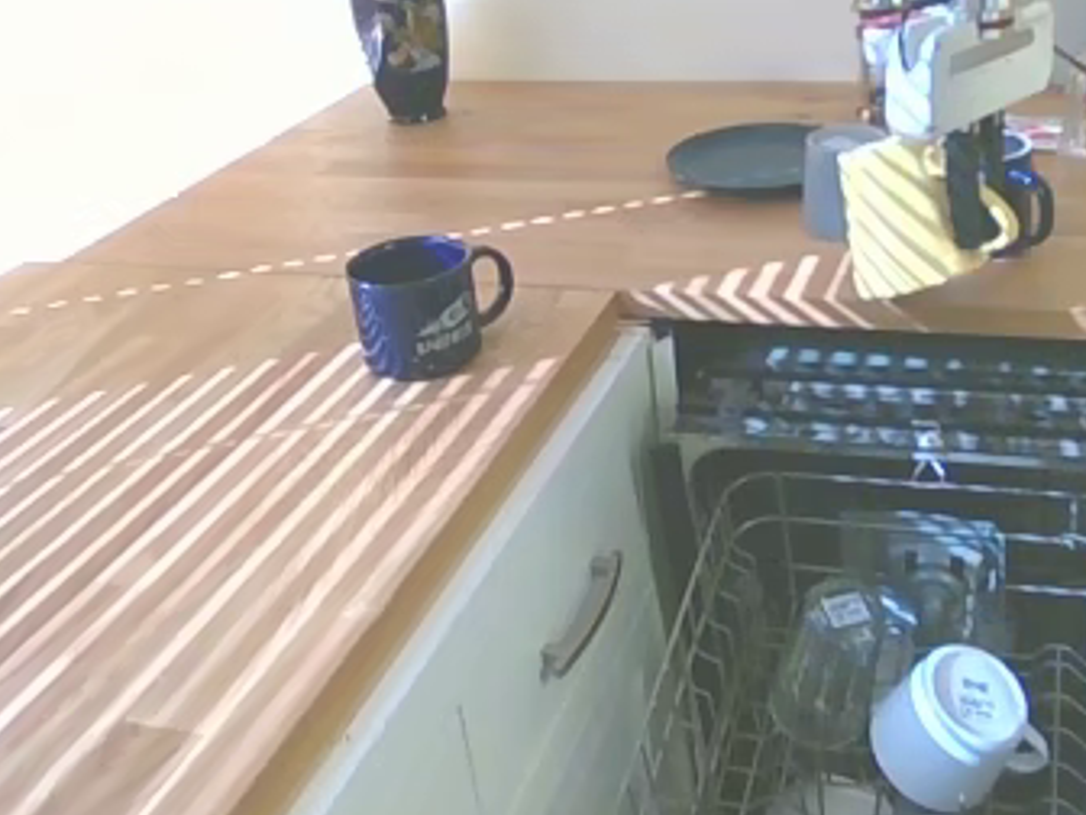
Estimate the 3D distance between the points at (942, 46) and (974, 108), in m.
0.066
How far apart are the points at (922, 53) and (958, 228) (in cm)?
17.1
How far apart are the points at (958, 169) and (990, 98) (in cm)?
5.7
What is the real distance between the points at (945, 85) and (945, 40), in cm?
3.1
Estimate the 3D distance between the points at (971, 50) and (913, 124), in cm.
8.6
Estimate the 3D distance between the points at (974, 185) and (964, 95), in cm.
7.7
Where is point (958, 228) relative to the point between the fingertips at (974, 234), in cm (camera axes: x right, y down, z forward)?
-1.4, -0.5, -0.6
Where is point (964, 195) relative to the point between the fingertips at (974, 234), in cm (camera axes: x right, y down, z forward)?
-1.2, -2.9, -2.4
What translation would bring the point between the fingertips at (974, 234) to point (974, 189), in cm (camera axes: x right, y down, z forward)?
-0.7, -3.3, -3.2
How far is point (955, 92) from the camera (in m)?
0.902
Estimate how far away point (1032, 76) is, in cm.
99.0
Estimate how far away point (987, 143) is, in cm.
96.2
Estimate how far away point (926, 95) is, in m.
0.872
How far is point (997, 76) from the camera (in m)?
0.946
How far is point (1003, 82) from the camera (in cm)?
95.5
